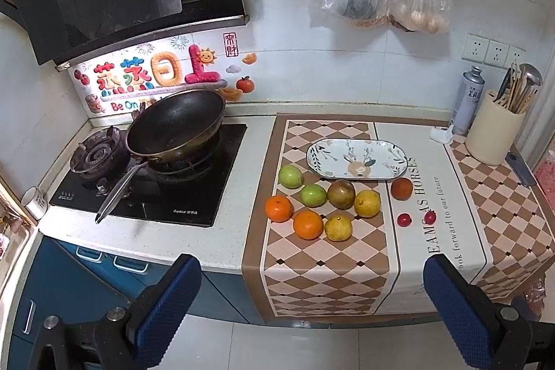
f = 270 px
Suppose a camera move to centre the black wok is too large. Which side of centre will the black wok end up on, left or right?
A) right
B) left
A)
If the camera pans left, will the black wok drift toward the middle of the frame?
A) no
B) yes
B)
